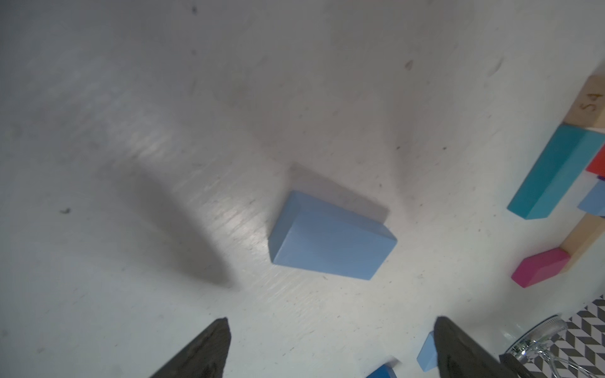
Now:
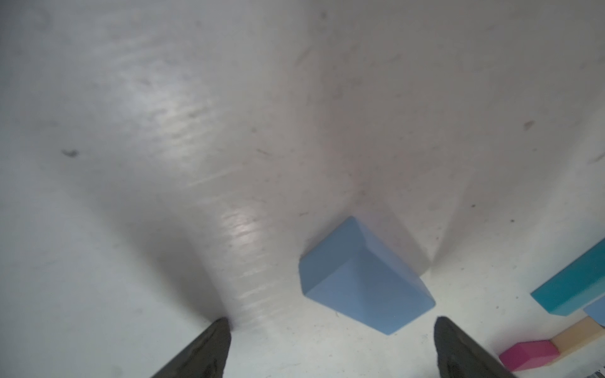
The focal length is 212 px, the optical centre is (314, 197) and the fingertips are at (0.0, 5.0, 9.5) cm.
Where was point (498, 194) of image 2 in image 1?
[416, 130]
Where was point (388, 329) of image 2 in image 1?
[365, 274]
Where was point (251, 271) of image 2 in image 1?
[234, 260]
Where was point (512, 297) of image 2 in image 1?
[490, 217]
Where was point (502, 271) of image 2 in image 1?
[462, 196]
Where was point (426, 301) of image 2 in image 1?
[387, 241]
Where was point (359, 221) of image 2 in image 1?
[300, 192]
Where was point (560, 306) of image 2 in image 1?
[532, 209]
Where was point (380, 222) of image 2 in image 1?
[320, 188]
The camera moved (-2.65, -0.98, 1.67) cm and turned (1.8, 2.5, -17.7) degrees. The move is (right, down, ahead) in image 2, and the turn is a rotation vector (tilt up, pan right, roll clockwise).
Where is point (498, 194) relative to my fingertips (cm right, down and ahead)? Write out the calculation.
Same point in image 1: (416, 130)
Lens distortion: small
Without the rotation = (416, 130) rotated by (-1.8, -2.5, 17.7) degrees = (418, 170)
Disparity in x = 418 - 498 = -80 px
Pixels from centre = 418 - 314 = 104 px
Depth = (focal length * move right - pixels from centre * move ahead) / disparity = (212 * (-2.65) - 104 * 1.67) / (-80) = (-561.8 - 173.68) / (-80) = -735.48 / (-80) = 9.2 cm
Right of the camera = (x - centre x) * depth / focal length = (498 - 314) * 9.2 / 212 = 8.0 cm
Down from the camera = (y - centre y) * depth / focal length = (194 - 197) * 9.2 / 212 = -0.1 cm
Offset = (right, down, depth) - fingertips = (8.0, -0.1, 9.2) - (0.0, 5.0, 9.5) = (8.0, -5.1, -0.3) cm
Between the fingers? no
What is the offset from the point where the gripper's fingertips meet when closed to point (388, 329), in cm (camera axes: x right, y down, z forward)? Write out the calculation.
Same point in image 1: (365, 274)
Lens distortion: small
Without the rotation = (365, 274) rotated by (-1.8, -2.5, 17.7) degrees = (329, 292)
Disparity in x = 329 - 388 = -59 px
Pixels from centre = 329 - 314 = 15 px
Depth = (focal length * move right - pixels from centre * move ahead) / disparity = (212 * (-2.65) - 15 * 1.67) / (-59) = (-561.8 - 25.05) / (-59) = -586.85 / (-59) = 9.9 cm
Right of the camera: about 3.4 cm
Down from the camera: about 5.8 cm
Offset = (right, down, depth) - fingertips = (3.4, 5.8, 9.9) - (0.0, 5.0, 9.5) = (3.4, 0.8, 0.4) cm
Between the fingers? maybe
